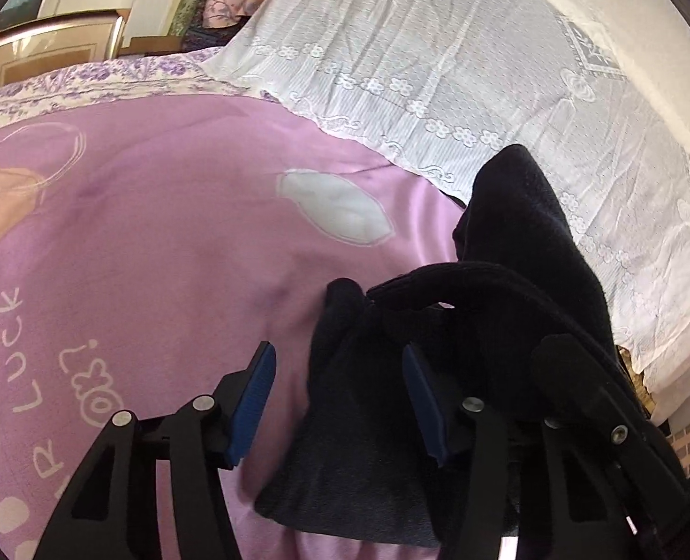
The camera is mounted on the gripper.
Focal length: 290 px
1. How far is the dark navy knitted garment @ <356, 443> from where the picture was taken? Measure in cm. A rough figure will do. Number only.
15
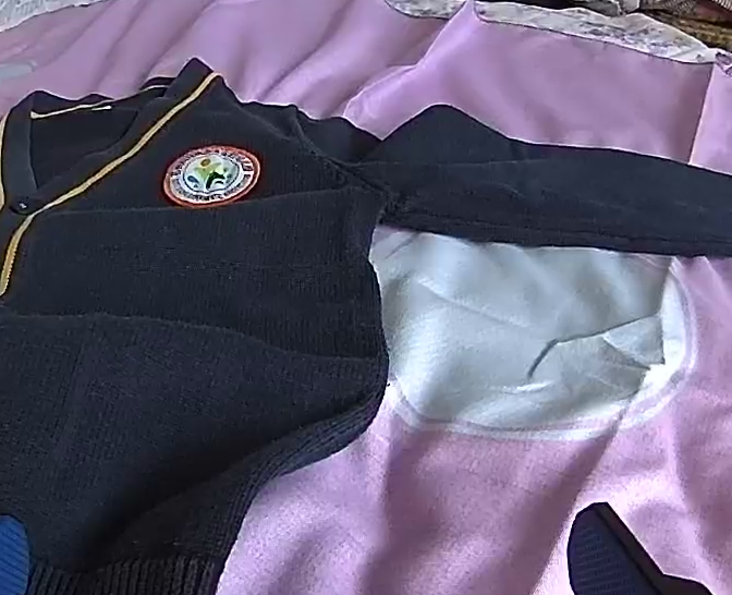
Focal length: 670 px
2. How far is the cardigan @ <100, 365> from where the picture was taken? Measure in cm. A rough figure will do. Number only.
20
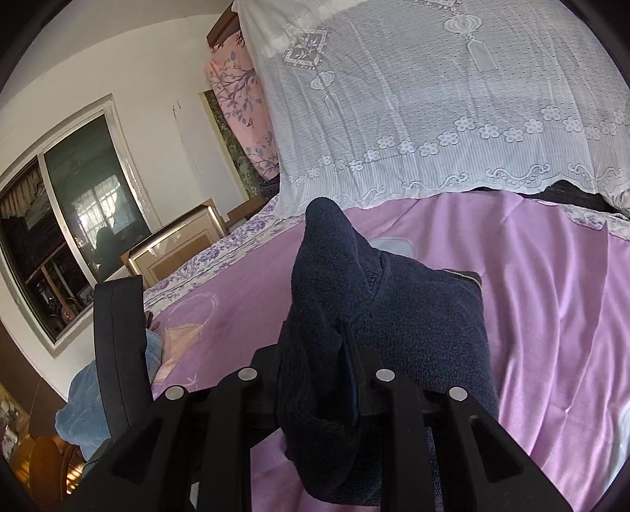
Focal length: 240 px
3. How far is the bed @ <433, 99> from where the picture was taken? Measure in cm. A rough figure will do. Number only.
42
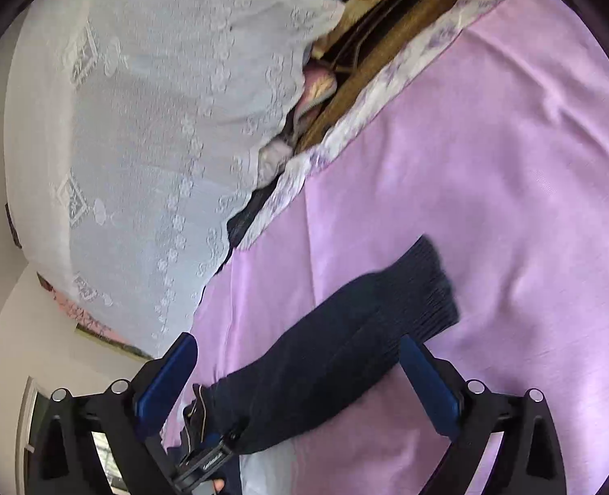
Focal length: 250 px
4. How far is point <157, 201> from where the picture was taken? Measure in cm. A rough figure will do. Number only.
55
